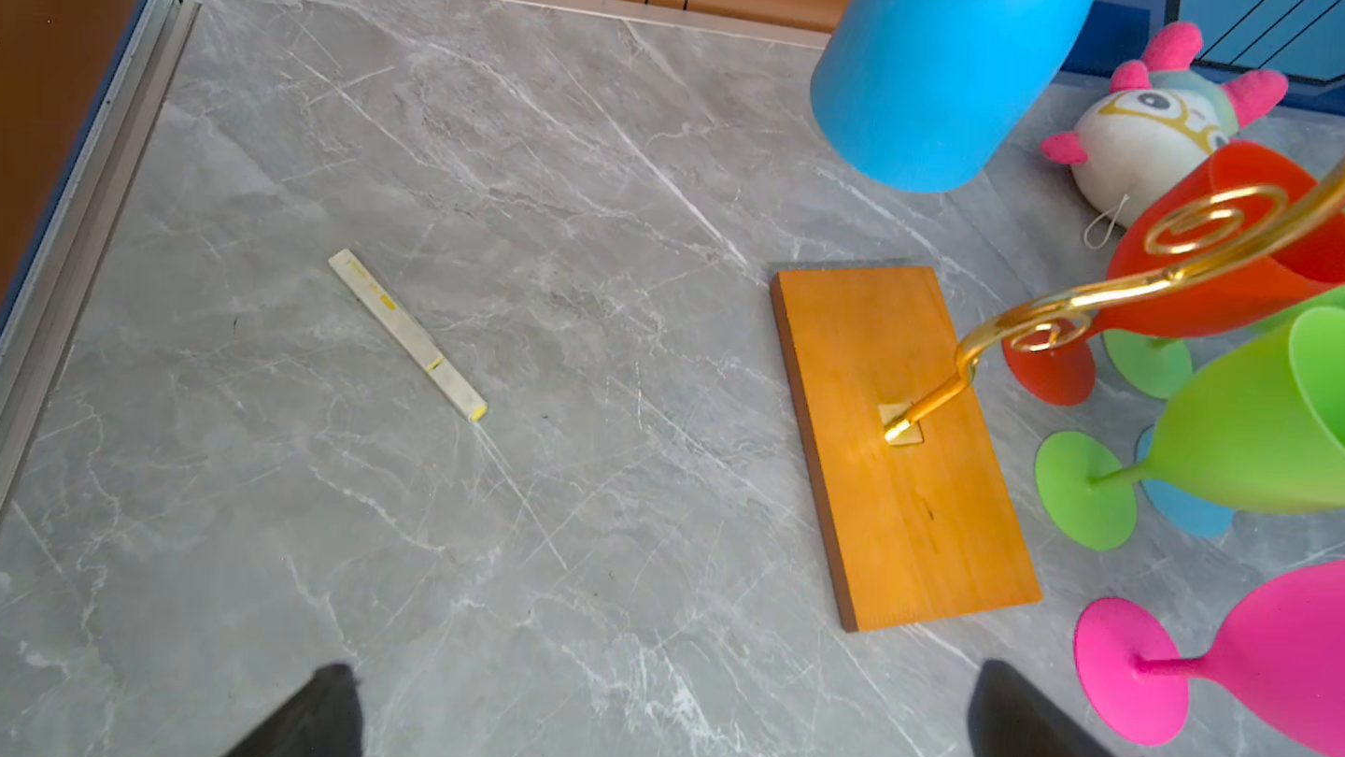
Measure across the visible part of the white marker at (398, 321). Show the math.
Actual size ≈ 13.2 cm
Edges: (336, 253), (483, 415)
Size in the image = √((483 - 336)² + (415 - 253)²) = 219 px
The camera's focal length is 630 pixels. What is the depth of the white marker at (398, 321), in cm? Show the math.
Distance = focal length · actual size / size in the image = 630 · 13.2 / 219 = 38.0 cm
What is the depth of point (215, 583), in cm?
31.3
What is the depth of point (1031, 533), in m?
0.407
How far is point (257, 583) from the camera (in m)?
0.316
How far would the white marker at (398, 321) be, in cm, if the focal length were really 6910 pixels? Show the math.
Distance = focal length · actual size / size in the image = 6910 · 13.2 / 219 = 416.5 cm
